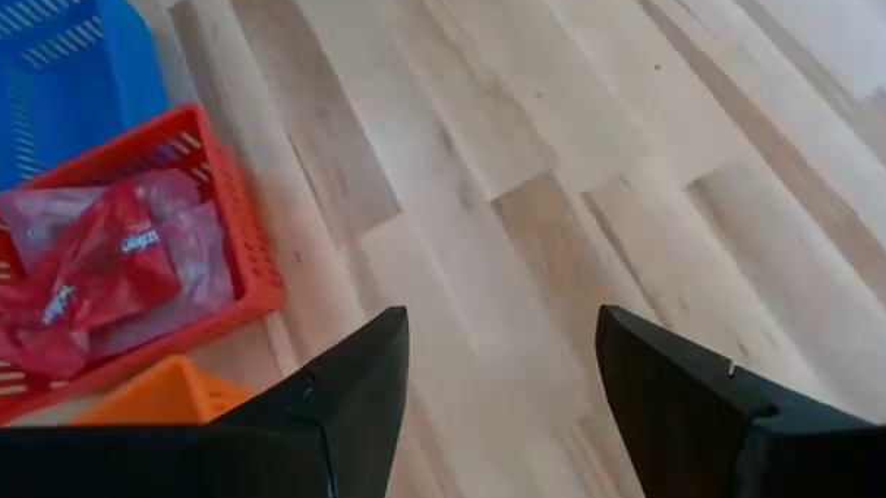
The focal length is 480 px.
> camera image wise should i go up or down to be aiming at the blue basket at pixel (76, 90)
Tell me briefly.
That's a move up.
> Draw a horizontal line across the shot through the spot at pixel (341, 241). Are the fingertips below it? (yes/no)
Yes.
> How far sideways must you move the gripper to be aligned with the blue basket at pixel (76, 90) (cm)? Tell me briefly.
Roughly 28.4cm to the left.
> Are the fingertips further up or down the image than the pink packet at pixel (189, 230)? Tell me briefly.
In the image, the fingertips appear further down.
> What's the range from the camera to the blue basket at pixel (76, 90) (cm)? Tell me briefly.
About 33.1cm.
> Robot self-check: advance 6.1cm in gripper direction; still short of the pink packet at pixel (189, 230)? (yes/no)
yes
